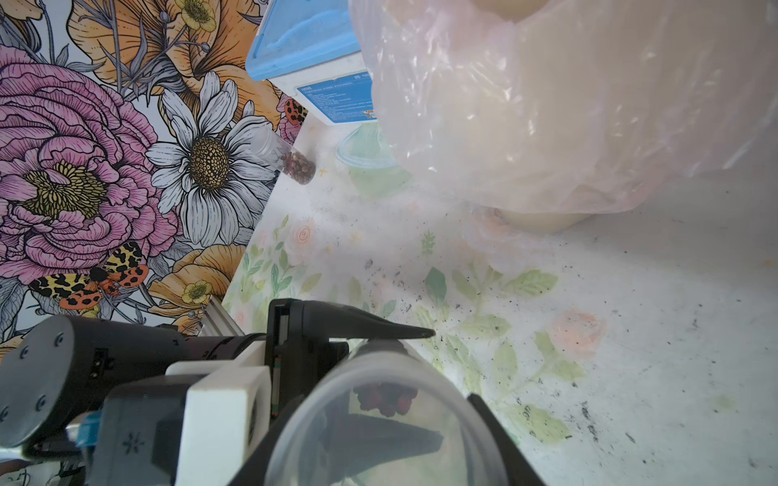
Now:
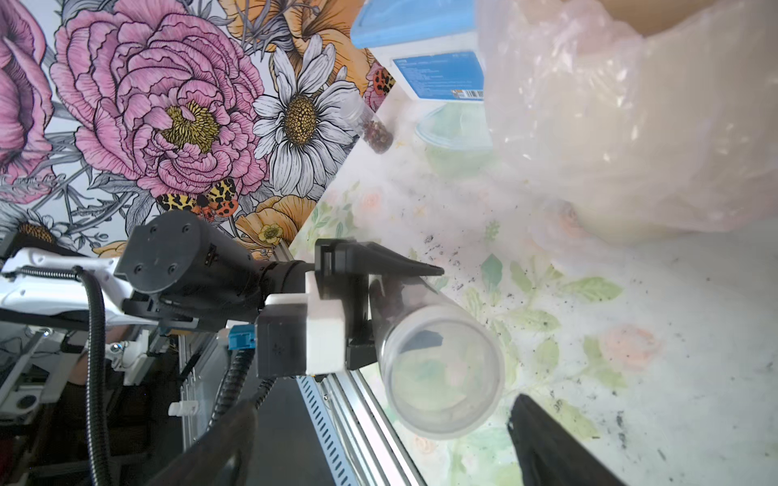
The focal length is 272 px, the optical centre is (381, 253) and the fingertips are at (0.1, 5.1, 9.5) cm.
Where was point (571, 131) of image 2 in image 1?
[468, 135]
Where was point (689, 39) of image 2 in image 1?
[559, 18]
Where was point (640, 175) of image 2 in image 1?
[546, 171]
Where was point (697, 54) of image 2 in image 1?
[571, 35]
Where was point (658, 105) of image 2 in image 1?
[545, 96]
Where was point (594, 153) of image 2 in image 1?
[497, 155]
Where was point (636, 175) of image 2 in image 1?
[543, 171]
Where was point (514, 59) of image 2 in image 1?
[391, 64]
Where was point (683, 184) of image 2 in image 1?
[589, 173]
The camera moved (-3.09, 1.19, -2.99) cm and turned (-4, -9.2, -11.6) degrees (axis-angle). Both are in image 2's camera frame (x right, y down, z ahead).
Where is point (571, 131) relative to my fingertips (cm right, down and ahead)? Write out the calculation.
Same point in image 1: (468, 135)
Lens distortion: small, but non-square pixels can throw off triangulation
Depth by eye ≈ 14.7 cm
Right of the camera ≈ 10.3 cm
Down from the camera ≈ -6.2 cm
Offset = (right, down, depth) - fingertips = (10.3, -6.2, 14.7) - (0.1, 5.1, 9.5) = (10.2, -11.3, 5.2) cm
Between the fingers? no
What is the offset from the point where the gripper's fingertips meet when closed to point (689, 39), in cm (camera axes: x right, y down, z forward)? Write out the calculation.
Same point in image 1: (559, 18)
Lens distortion: small
With the camera's turn undone = (559, 18) rotated by (4, 9.2, 11.6) degrees = (705, -2)
Disparity in y = -2 - 39 = -41 px
Pixels from centre = -2 - 253 = -255 px
Depth = (focal length · move down - pixels from centre · move ahead) / disparity = (272 · 1.19 - (-255) · (-2.99)) / (-41) = (323.68 - 762.45) / (-41) = -438.77 / (-41) = 10.7 cm
Right of the camera ≈ 12.1 cm
Down from the camera ≈ -7.9 cm
Offset = (right, down, depth) - fingertips = (12.1, -7.9, 10.7) - (0.1, 5.1, 9.5) = (12.0, -13.0, 1.2) cm
Between the fingers? no
